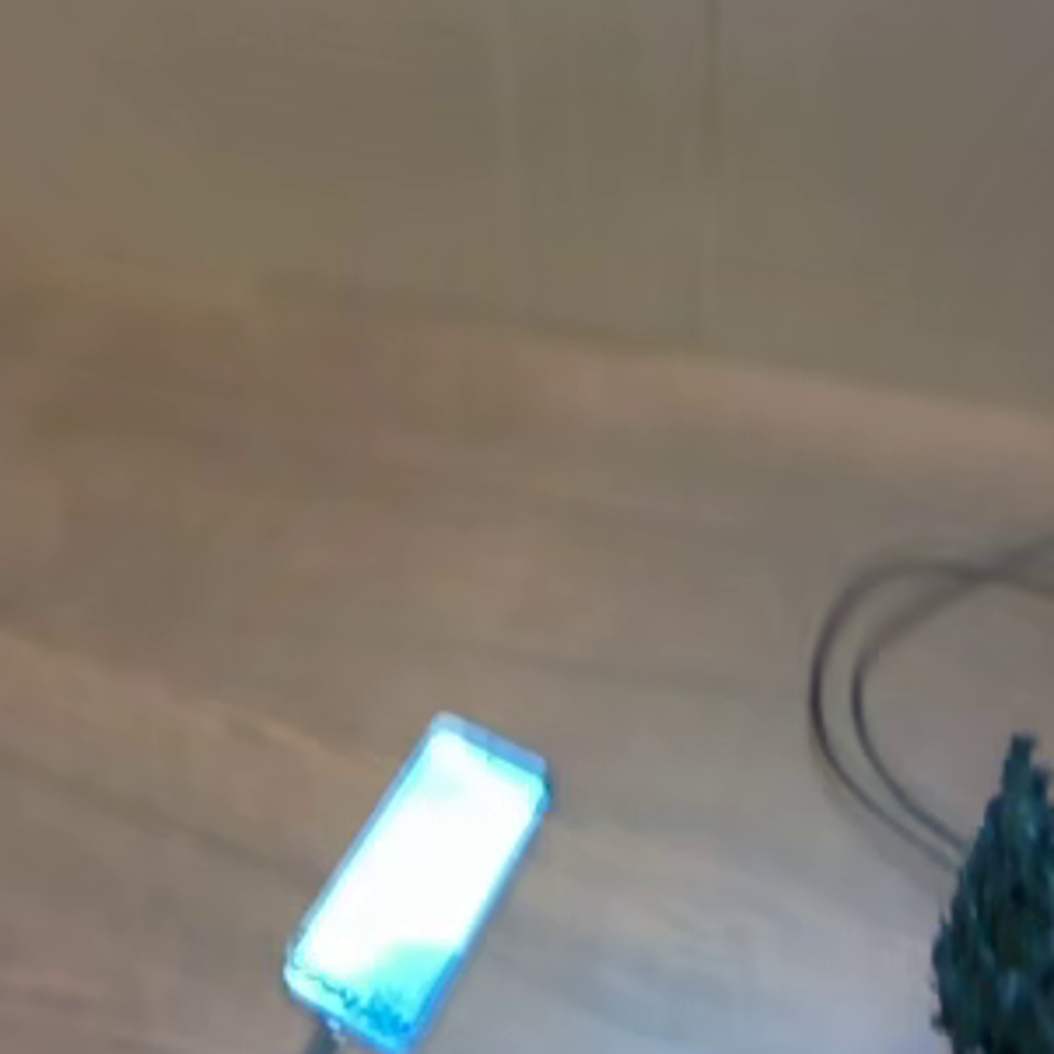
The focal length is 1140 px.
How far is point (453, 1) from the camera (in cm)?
73.1
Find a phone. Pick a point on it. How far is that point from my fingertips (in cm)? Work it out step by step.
Where the fingertips would meet: pixel (417, 846), depth: about 9.5 cm
Phone: pixel (386, 936), depth: about 57.2 cm
Forward = object depth - fingertip depth = 57.2 - 9.5 = 47.7 cm
Right of the fingertips: about -1.6 cm
Down from the fingertips: about 22.1 cm
Distance = sqrt(forward^2 + right^2 + down^2) = sqrt(47.7^2 + (-1.6)^2 + 22.1^2) = 52.6 cm
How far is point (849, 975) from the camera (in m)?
0.533
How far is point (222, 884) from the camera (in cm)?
60.5
